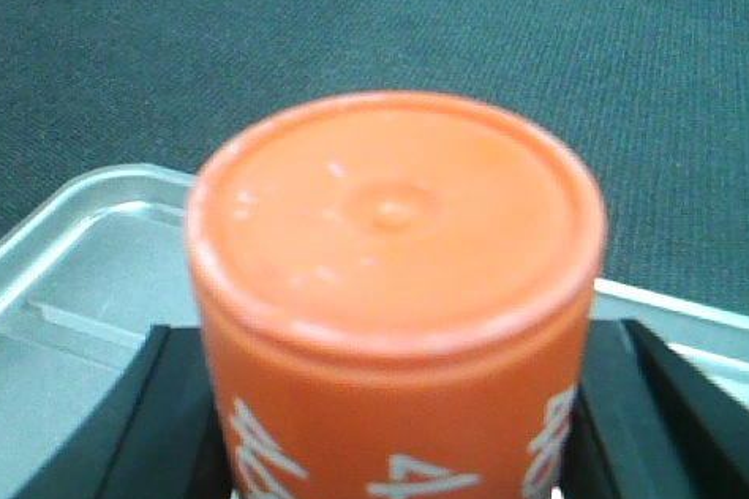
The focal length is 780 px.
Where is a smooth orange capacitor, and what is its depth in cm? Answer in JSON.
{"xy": [397, 245], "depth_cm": 7.4}
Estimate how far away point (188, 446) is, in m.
0.083
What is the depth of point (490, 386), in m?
0.068
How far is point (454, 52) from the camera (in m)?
0.275
